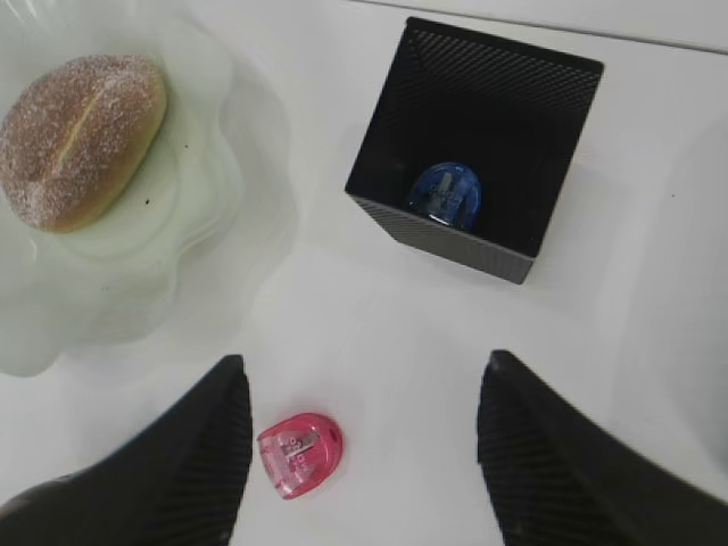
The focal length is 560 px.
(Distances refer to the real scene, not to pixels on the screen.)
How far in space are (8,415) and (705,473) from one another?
383 millimetres

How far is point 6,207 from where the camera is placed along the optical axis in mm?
346

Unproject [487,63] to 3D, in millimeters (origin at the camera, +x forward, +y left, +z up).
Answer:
(206, -45, 69)

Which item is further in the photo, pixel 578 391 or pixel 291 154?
pixel 291 154

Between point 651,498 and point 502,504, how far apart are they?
4.1 centimetres

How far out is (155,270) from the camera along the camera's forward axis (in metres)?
0.33

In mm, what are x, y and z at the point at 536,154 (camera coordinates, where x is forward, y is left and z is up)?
(276, -84, 48)

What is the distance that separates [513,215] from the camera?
11.08 inches

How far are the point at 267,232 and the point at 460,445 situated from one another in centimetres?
15.5

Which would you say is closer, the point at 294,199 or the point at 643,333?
the point at 643,333

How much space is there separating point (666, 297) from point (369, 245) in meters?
0.15

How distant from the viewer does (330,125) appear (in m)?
0.32

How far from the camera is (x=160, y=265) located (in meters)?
0.33

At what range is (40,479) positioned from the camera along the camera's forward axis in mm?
334

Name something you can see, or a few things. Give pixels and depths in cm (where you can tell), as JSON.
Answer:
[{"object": "blue pencil sharpener", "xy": [446, 193], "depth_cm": 27.8}, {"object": "tall black mesh pen holder", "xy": [393, 125]}]

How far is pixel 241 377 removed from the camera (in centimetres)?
10.7

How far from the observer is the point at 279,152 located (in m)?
0.33

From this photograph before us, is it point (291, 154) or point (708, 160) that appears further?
point (291, 154)
